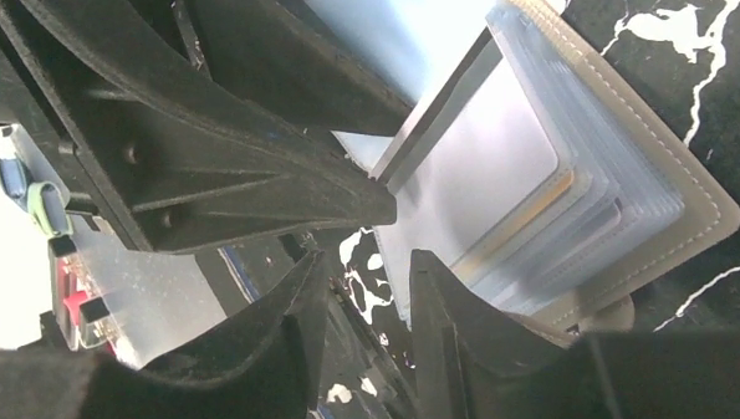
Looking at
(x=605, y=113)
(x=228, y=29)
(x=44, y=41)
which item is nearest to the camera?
(x=44, y=41)

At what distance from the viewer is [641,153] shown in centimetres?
13.7

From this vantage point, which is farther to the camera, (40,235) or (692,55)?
(40,235)

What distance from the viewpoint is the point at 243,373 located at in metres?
0.063

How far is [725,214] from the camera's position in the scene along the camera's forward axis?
0.436ft

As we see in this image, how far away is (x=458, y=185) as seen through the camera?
0.164 meters

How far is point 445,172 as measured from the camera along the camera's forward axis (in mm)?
169

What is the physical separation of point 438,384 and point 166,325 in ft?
1.690

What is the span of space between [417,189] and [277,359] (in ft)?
0.382

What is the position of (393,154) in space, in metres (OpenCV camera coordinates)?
(0.008, -0.019, 0.190)

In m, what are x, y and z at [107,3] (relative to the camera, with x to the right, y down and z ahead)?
(-0.060, -0.047, 0.122)

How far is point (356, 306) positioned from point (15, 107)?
17.5 cm

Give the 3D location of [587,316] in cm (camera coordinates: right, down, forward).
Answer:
(6.2, 3.0, 15.3)

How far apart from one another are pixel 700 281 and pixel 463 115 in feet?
0.260

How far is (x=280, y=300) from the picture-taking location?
0.343ft

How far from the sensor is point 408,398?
10.70 inches

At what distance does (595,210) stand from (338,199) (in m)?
0.074

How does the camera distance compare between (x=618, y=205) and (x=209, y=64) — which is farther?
(x=209, y=64)

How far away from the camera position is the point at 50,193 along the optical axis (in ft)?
2.362

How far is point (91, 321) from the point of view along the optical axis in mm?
736

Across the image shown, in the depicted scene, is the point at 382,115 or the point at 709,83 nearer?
the point at 709,83

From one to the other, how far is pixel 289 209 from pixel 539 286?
0.080m

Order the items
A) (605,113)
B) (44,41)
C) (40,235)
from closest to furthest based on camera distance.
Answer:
(44,41) → (605,113) → (40,235)
